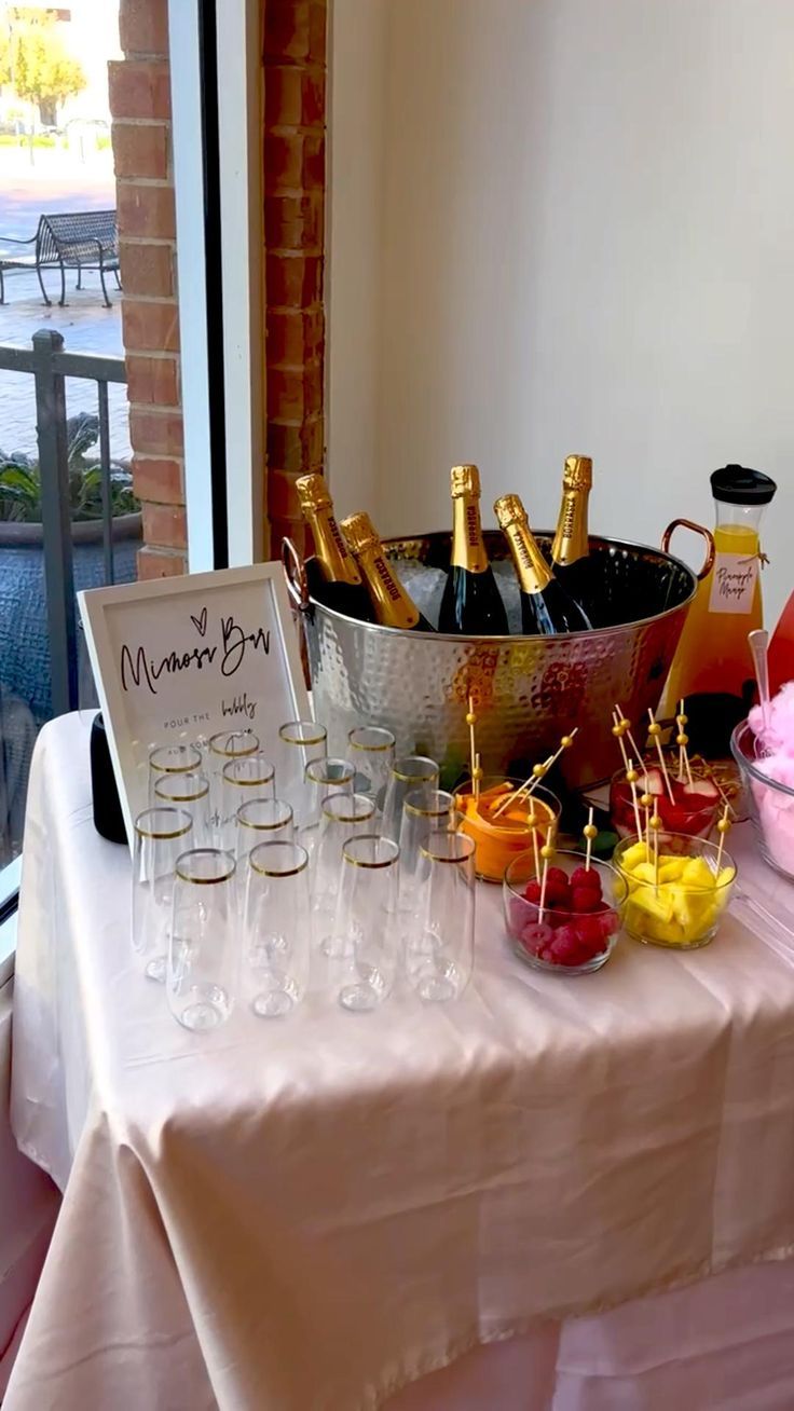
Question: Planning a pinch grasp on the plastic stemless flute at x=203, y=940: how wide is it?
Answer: It's about 5cm across.

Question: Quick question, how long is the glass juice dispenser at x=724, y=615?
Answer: Approximately 30cm.

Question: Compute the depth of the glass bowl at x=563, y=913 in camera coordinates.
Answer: 138cm.

